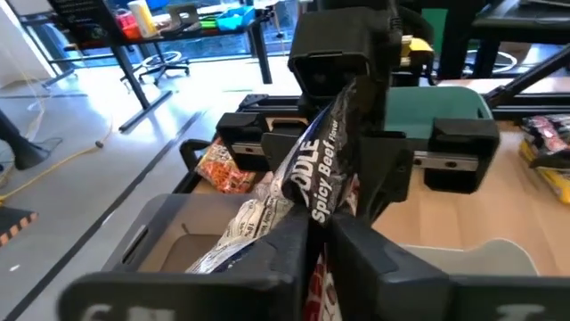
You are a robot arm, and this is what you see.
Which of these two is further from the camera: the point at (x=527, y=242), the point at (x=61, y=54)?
The point at (x=61, y=54).
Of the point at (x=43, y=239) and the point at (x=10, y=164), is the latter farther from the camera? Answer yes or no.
Yes.
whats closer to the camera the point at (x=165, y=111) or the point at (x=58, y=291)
The point at (x=58, y=291).
